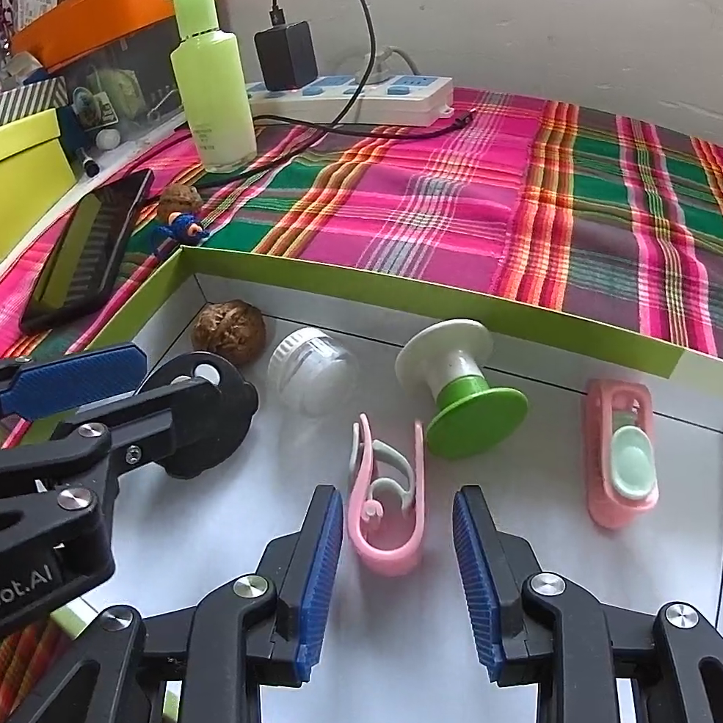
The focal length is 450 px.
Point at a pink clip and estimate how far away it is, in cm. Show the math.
Position in the image: (386, 545)
Opposite edges: (350, 493), (424, 499)
Size in pixels = √((424 − 350)² + (499 − 493)²) = 74 px
Physical size ≈ 2.0 cm
Distance = focal length × physical size ÷ size in pixels = 450 × 2.0 ÷ 74 = 12.2 cm
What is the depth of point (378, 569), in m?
0.120
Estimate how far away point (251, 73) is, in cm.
49.8
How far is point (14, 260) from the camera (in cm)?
28.7
